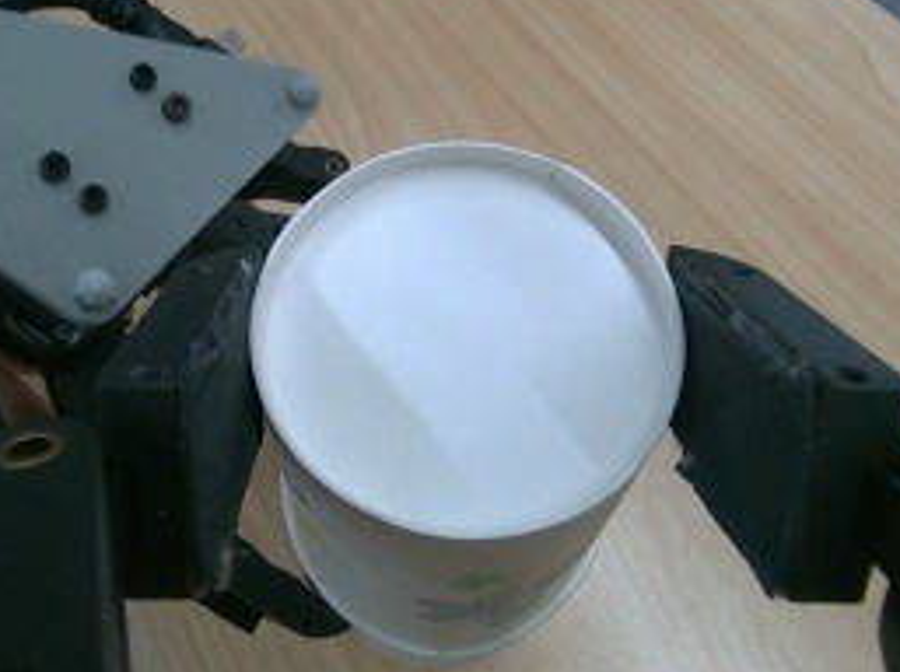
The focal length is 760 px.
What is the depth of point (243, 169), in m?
0.140
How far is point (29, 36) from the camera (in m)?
0.122
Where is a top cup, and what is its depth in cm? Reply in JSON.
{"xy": [467, 362], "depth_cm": 8.8}
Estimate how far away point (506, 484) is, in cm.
8.1
